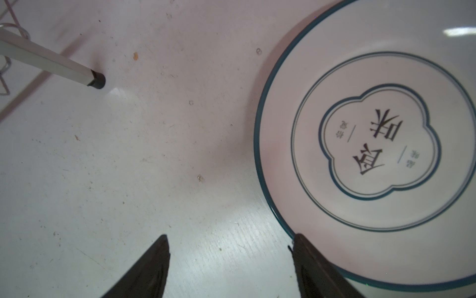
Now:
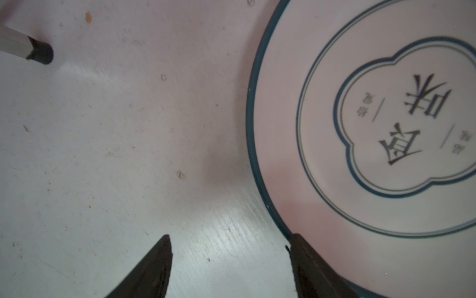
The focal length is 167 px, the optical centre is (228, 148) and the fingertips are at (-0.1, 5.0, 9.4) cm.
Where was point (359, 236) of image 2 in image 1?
[342, 230]
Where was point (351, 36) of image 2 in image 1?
[330, 81]
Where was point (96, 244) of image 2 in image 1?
[126, 235]
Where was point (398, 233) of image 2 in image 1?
[370, 227]
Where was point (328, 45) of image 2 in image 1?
[314, 86]
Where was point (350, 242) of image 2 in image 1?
[334, 234]
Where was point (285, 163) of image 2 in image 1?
[284, 171]
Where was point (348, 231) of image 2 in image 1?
[333, 226]
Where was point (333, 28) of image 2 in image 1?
[317, 74]
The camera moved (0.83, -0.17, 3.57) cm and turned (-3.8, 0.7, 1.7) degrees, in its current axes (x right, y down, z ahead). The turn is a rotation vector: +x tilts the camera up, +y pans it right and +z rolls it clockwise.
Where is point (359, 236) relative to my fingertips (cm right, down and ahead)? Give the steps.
In image 1: (342, 230)
Lens distortion: small
Corrected for the turn = (342, 230) rotated by (3.8, -0.7, -1.7) degrees = (338, 213)
Parallax in y = 213 - 236 = -23 px
Pixels from centre = 213 - 148 = 65 px
Depth = (focal length · move down - pixels from centre · move ahead) / parallax = (167 · (-0.17) - 65 · 3.57) / (-23) = (-28.39 - 232.05) / (-23) = -260.44 / (-23) = 11.3 cm
Right of the camera ≈ 8.9 cm
Down from the camera ≈ 5.6 cm
Offset = (right, down, depth) - fingertips = (8.9, 5.6, 11.3) - (-0.1, 5.0, 9.4) = (9.0, 0.6, 1.9) cm
If I closed now, would that point be between the fingertips? no
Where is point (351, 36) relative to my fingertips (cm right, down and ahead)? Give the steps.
In image 1: (330, 81)
Lens distortion: small
Corrected for the turn = (330, 81) rotated by (3.8, -0.7, -1.7) degrees = (328, 65)
Parallax in y = 65 - 36 = 29 px
Pixels from centre = 65 - 148 = -83 px
Depth = (focal length · move down - pixels from centre · move ahead) / parallax = (167 · (-0.17) - (-83) · 3.57) / 29 = (-28.39 - (-296.31)) / 29 = 267.92 / 29 = 9.2 cm
Right of the camera ≈ 6.8 cm
Down from the camera ≈ -5.8 cm
Offset = (right, down, depth) - fingertips = (6.8, -5.8, 9.2) - (-0.1, 5.0, 9.4) = (6.9, -10.8, -0.2) cm
If I closed now, would that point be between the fingertips? no
